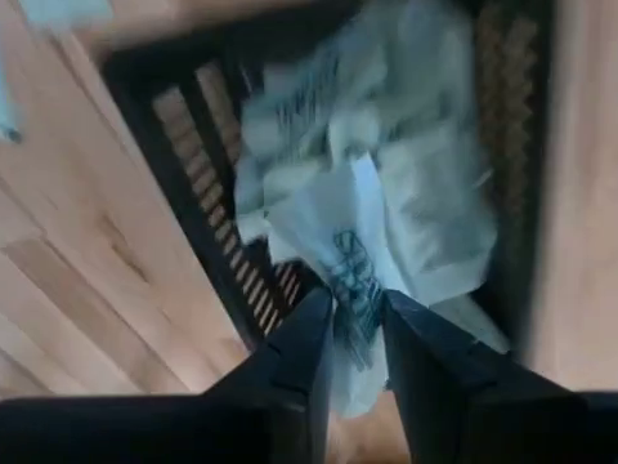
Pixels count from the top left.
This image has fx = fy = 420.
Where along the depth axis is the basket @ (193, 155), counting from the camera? Around 14.6 centimeters.
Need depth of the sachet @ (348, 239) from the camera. Around 10.9 centimeters.
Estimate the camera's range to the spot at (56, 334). Around 30.2 centimeters.
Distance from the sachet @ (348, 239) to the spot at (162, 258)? Around 15.7 centimeters.
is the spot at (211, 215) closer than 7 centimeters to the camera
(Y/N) N.
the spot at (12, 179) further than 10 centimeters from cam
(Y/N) Y.
